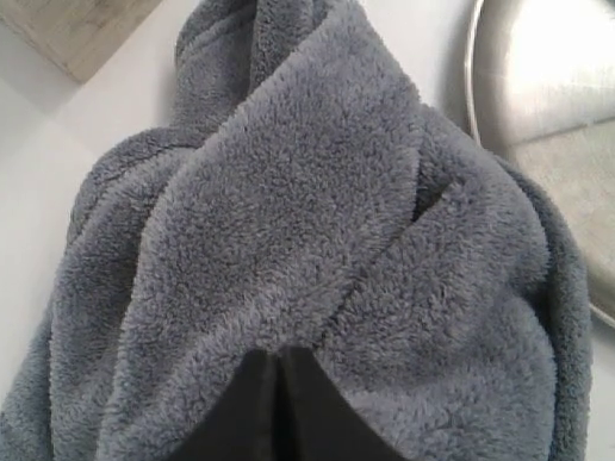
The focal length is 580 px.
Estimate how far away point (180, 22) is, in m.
0.296
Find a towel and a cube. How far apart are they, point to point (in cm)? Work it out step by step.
Towel: at (310, 238), depth ~ 19.9 cm
Cube: at (73, 29), depth ~ 26.0 cm
Offset across the image ~ 13.8 cm
Depth offset = 26.0 - 19.9 = 6.1 cm
Total distance = sqrt(offset across the image**2 + depth offset**2) = sqrt(13.8**2 + 6.1**2) = 15.1 cm
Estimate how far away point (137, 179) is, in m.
0.218
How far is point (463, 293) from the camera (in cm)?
19.3
